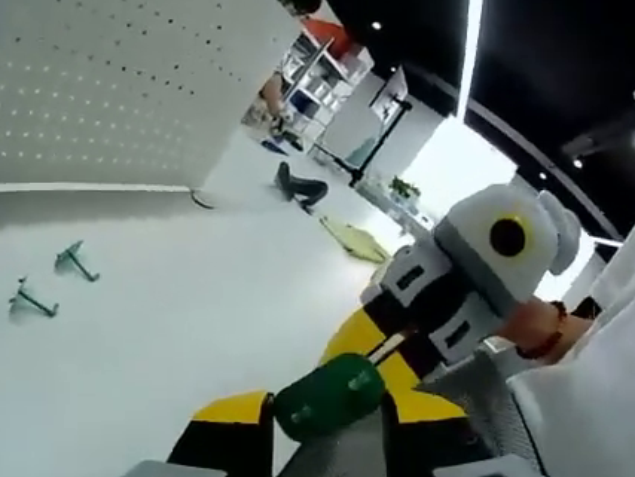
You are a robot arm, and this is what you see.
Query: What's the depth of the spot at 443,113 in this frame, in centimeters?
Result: roughly 512.1cm
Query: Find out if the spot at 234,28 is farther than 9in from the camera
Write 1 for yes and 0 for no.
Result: 1
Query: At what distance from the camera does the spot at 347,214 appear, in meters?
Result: roughly 1.245m
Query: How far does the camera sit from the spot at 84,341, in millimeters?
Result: roughly 201mm
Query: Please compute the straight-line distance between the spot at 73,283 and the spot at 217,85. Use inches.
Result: roughly 14.2in
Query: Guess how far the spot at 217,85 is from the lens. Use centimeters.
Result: roughly 44.2cm
